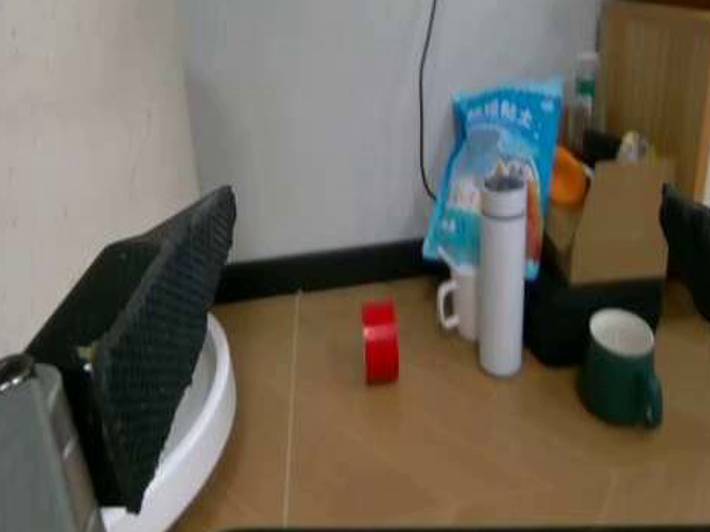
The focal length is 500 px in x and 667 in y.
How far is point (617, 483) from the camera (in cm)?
58.8
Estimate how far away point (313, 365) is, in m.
0.791
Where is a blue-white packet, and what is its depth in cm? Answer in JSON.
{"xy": [506, 123], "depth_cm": 83.3}
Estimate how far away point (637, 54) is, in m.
0.801
